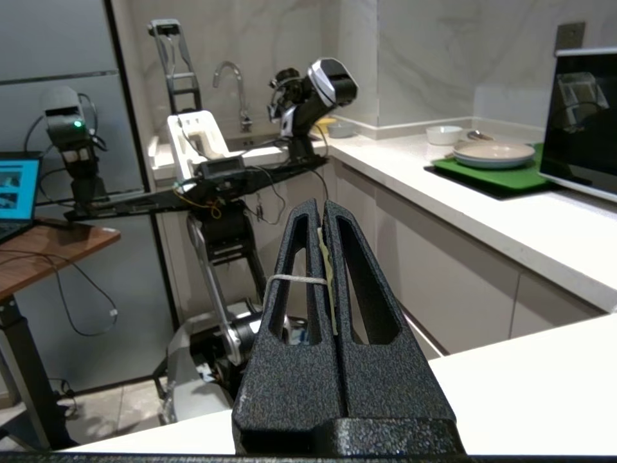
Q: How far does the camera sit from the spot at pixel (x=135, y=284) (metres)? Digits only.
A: 1.592
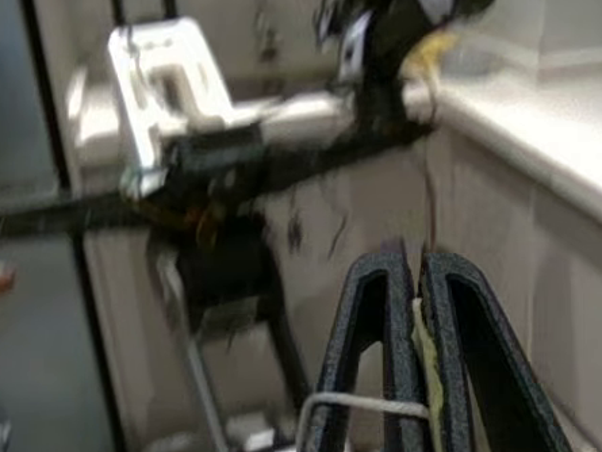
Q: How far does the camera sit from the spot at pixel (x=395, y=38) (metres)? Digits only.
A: 1.354
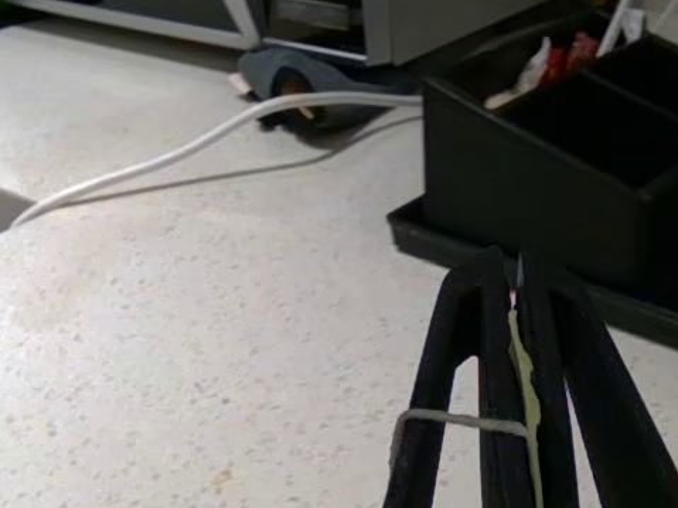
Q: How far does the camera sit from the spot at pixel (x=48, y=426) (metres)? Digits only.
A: 0.374
